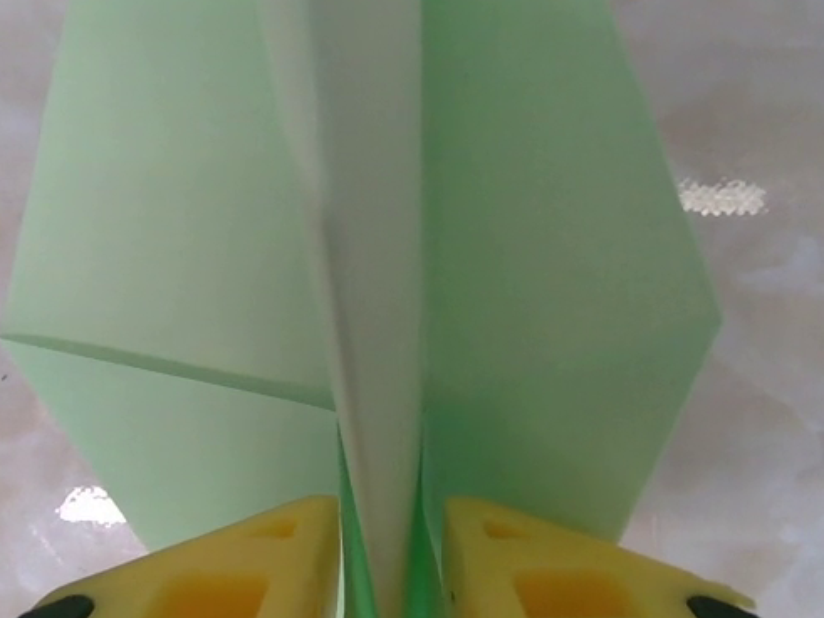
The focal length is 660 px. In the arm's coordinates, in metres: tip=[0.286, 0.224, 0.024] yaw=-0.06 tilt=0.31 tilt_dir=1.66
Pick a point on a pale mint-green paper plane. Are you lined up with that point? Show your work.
Pale mint-green paper plane: at (356, 207)
Spot straight below the gripper: (392, 527)
Gap right in the image: about -0.007 m
Gap up in the image: about 0.045 m
Image right, in the arm's axes = (cos(yaw), sin(yaw)) = (cos(-0.06), sin(-0.06)) = (0.998, -0.060)
Image up, in the arm's axes = (-sin(yaw), cos(yaw)) = (0.060, 0.998)
Move = gap right * image right + gap up * image up = -0.007 * (0.998, -0.060) + 0.045 * (0.060, 0.998) = (-0.004, 0.045) m
Target = tip + move = (0.286, 0.224) + (-0.004, 0.045) = (0.282, 0.269) m
Length of the move = sqrt((-0.004)^2 + 0.045^2) = 0.045 m
Lined up (within 0.02 m)? 0.045 >= 0.02, so no
